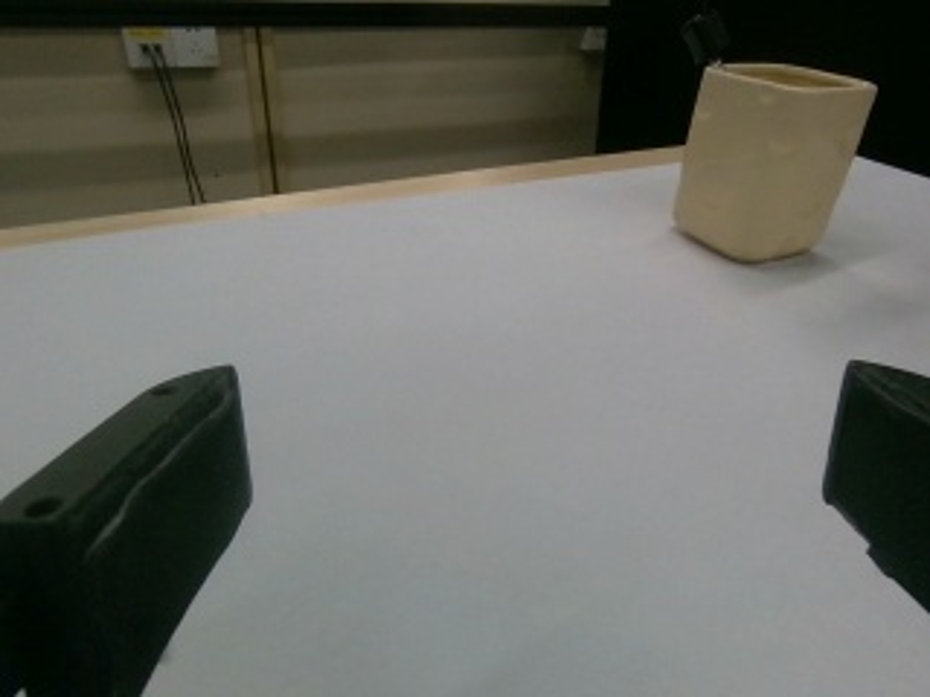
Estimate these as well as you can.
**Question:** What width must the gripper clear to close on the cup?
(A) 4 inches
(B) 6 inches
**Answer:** (A)

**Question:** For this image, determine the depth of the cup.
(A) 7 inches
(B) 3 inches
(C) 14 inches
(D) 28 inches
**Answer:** (C)

